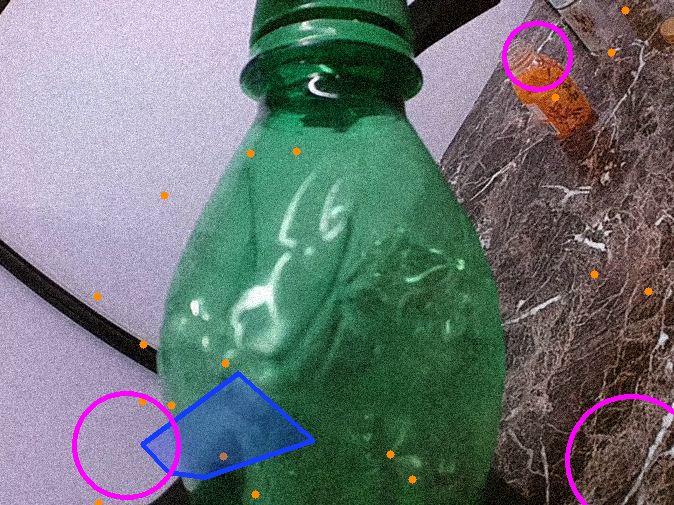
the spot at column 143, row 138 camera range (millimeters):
541
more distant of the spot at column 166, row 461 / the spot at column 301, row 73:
spot at column 166, row 461
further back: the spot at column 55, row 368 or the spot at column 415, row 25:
spot at column 55, row 368
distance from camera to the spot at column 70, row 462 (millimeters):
306
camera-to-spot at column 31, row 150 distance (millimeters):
490
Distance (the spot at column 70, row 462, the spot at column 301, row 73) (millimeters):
484
